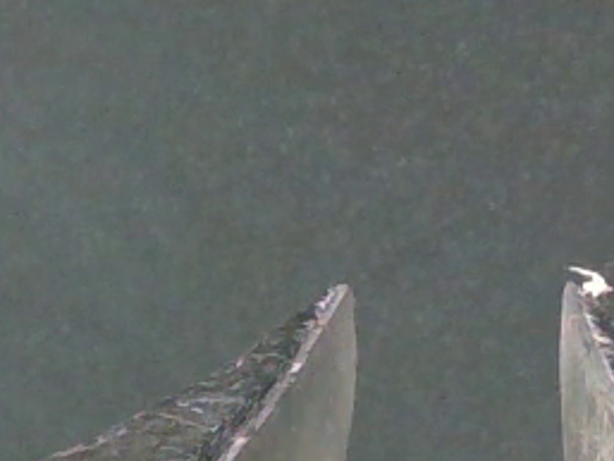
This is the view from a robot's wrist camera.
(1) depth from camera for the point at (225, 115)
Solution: 33 centimetres, roughly.
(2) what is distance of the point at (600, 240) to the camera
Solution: 28 centimetres from the camera.
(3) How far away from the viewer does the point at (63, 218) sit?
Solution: Around 36 centimetres.
